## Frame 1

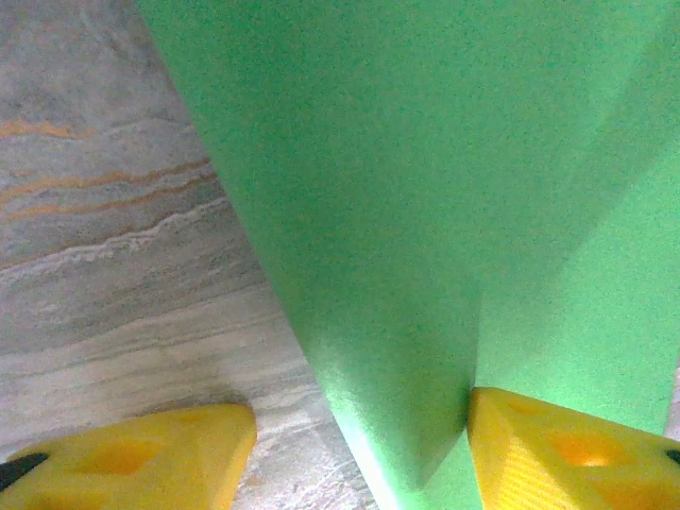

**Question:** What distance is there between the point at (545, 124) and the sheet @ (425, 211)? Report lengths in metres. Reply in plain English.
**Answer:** A straight line from the point at (545, 124) to the sheet @ (425, 211) would be 0.024 m long.

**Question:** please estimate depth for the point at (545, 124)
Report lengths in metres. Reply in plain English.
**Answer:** The camera is separated from the point at (545, 124) by 0.069 m.

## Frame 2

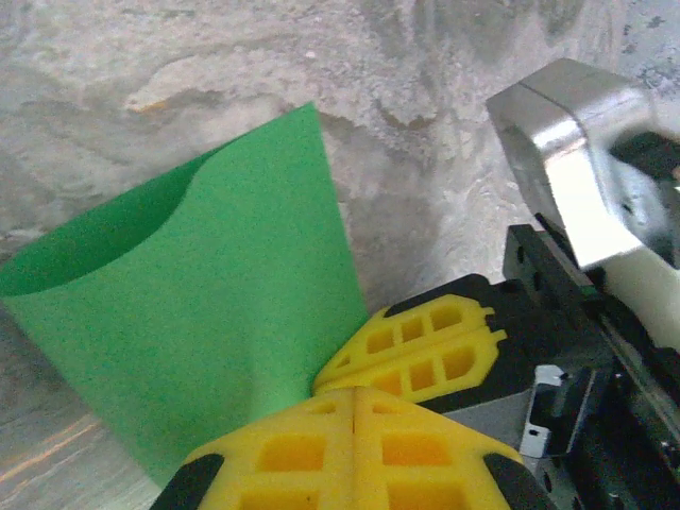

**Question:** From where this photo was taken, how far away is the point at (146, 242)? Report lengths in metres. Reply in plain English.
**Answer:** The distance between the camera and the point at (146, 242) comes out to 0.086 m.

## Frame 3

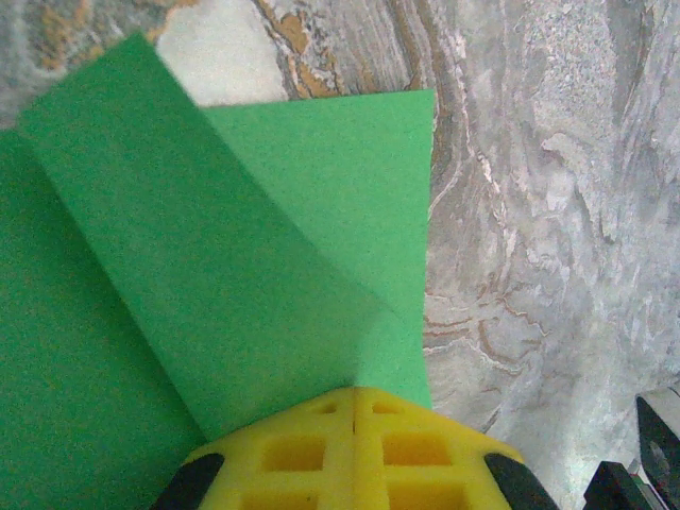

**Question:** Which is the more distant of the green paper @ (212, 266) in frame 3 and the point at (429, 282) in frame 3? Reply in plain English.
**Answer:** Of the green paper @ (212, 266) in frame 3 and the point at (429, 282) in frame 3, the one farther from the camera is the point at (429, 282) in frame 3.

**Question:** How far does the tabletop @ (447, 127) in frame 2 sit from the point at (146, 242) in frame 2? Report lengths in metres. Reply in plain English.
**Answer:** The segment joining the point at (146, 242) in frame 2 and the tabletop @ (447, 127) in frame 2 has a length of 0.134 m.

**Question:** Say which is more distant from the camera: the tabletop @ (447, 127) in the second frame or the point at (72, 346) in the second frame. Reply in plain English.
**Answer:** As for the tabletop @ (447, 127) in the second frame and the point at (72, 346) in the second frame, the farther away is the tabletop @ (447, 127) in the second frame.

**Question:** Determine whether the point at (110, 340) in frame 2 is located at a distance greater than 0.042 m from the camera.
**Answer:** yes

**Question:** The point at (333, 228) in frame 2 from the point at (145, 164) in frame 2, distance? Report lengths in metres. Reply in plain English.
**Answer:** A straight line from the point at (333, 228) in frame 2 to the point at (145, 164) in frame 2 would be 0.062 m long.

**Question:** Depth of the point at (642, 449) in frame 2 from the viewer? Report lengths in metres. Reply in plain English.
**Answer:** Measured from the camera, the point at (642, 449) in frame 2 is 0.106 m away.

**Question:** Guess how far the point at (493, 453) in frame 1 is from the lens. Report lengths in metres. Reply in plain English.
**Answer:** The distance between the camera and the point at (493, 453) in frame 1 comes out to 0.079 m.

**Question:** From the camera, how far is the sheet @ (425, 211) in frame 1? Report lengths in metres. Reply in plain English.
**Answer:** Measured from the camera, the sheet @ (425, 211) in frame 1 is 0.071 m away.

